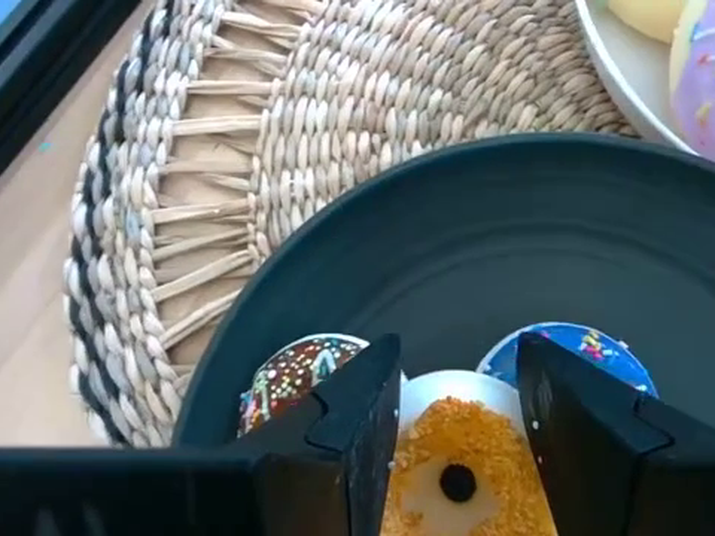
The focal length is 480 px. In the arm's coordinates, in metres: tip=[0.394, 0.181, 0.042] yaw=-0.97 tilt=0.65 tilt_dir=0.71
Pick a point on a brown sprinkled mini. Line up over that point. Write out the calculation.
Brown sprinkled mini: at (292, 381)
Going straight down, the gripper lands at: (463, 366)
Gap right in the picture ≈ -0.045 m
Gap up in the picture ≈ -0.003 m
Picture right, in the arm's axes = (cos(yaw), sin(yaw)) = (cos(-0.97), sin(-0.97)) = (0.565, -0.825)
Picture up, in the arm's axes = (-sin(yaw), cos(yaw)) = (0.825, 0.565)
Move = gap right × picture right + gap up × picture up = -0.045 × (0.565, -0.825) + (-0.003) × (0.825, 0.565) = (-0.028, 0.035) m
Goal = tip + move = (0.394, 0.181) + (-0.028, 0.035) = (0.366, 0.216) m
Distance to move = √((-0.028)² + 0.035²) = 0.045 m
Lined up to begin with (within 0.02 m)? 0.045 ≥ 0.02, so no
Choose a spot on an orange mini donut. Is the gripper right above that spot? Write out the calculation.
Orange mini donut: at (450, 444)
Going straight down, the gripper lands at: (463, 366)
Gap right in the picture ≈ -0.003 m
Gap up in the picture ≈ -0.019 m
Picture right, in the arm's axes = (cos(yaw), sin(yaw)) = (cos(-0.97), sin(-0.97)) = (0.565, -0.825)
Picture up, in the arm's axes = (-sin(yaw), cos(yaw)) = (0.825, 0.565)
Move = gap right × picture right + gap up × picture up = -0.003 × (0.565, -0.825) + (-0.019) × (0.825, 0.565) = (-0.017, -0.008) m
Goal = tip + move = (0.394, 0.181) + (-0.017, -0.008) = (0.377, 0.173) m
Distance to move = √((-0.017)² + (-0.008)²) = 0.019 m
Lined up (within 0.02 m)? 0.019 < 0.02, so yes
